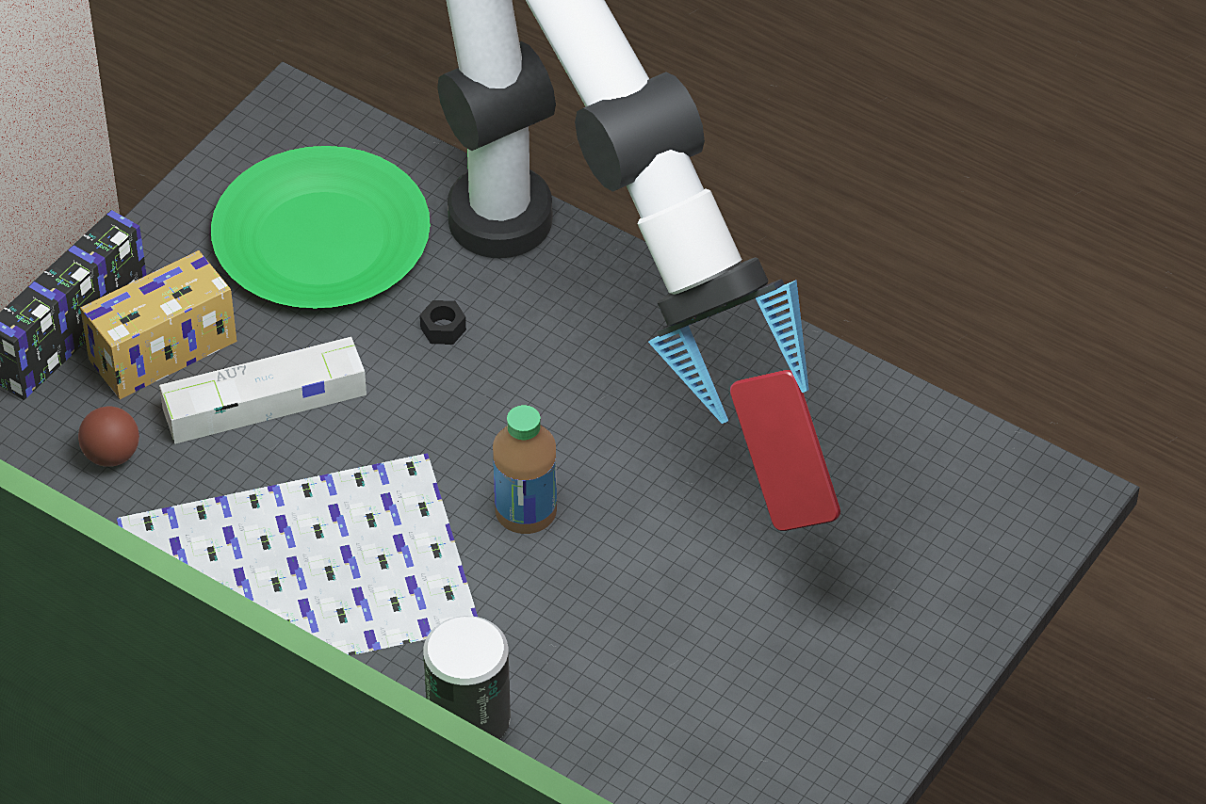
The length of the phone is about 0.5 feet.
